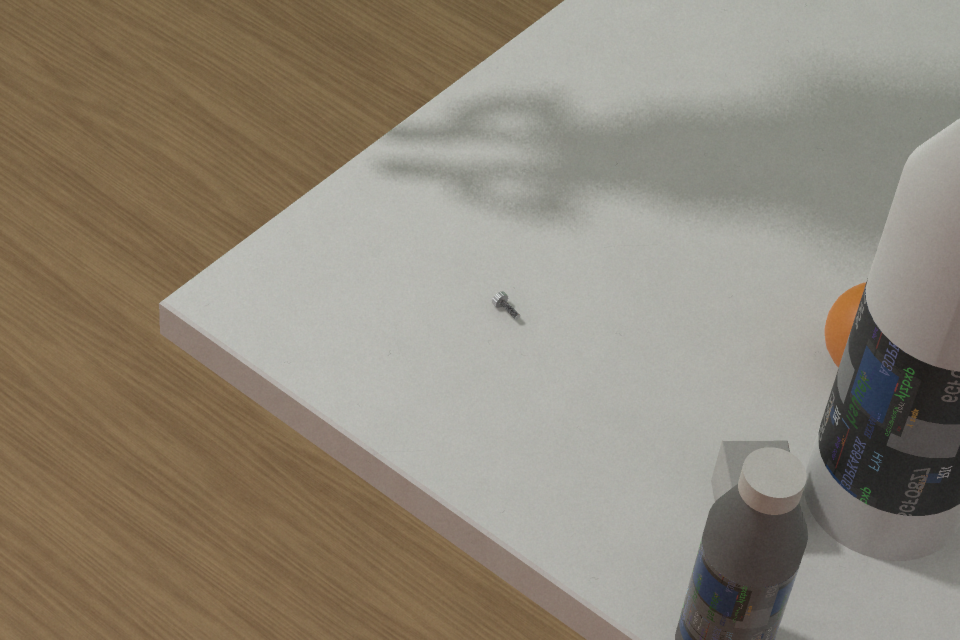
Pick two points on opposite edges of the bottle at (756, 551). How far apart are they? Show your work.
Physical size ≈ 4.7 cm
Opposite edges: (702, 537), (799, 563)
Size in pixels = √((799 - 702)² + (563 - 537)²) = 100 px
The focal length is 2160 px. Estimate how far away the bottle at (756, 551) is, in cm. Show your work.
Depth = focal length · physical size / size in pixels = 2160 · 4.7 / 100 = 101.5 cm
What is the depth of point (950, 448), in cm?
108.7
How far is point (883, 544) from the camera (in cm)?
114.7
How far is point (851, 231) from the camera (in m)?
1.325
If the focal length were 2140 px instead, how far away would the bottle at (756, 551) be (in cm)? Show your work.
Depth = focal length · physical size / size in pixels = 2140 · 4.7 / 100 = 100.6 cm
